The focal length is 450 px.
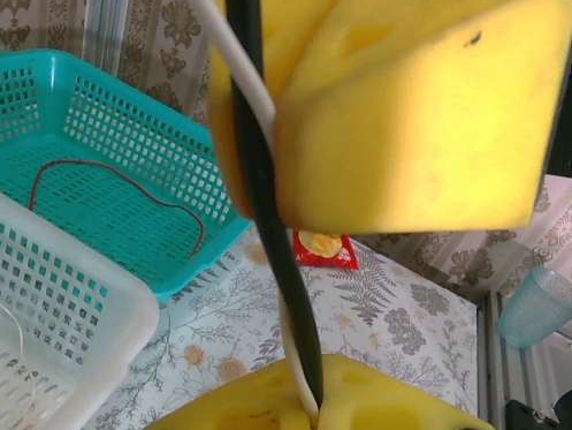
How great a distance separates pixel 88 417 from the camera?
25.0cm

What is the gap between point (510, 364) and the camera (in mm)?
571

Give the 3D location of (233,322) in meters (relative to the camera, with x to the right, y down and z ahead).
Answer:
(-0.055, 0.112, 0.474)

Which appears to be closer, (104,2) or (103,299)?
(103,299)

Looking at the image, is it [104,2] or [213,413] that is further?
[104,2]

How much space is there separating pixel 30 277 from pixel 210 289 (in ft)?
0.610

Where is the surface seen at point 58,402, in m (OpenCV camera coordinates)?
(-0.173, 0.142, 0.346)

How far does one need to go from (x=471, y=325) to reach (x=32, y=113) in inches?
25.23

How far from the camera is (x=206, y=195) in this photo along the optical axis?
0.572 m

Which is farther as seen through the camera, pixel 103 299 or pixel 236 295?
pixel 236 295

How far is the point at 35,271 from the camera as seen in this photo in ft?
1.134

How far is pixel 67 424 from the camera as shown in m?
0.241

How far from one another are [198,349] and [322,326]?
148 millimetres

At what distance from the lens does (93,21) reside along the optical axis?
2.269ft

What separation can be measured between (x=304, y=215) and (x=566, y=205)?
0.671 m

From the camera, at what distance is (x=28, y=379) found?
351 mm

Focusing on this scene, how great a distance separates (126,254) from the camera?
1.609 feet

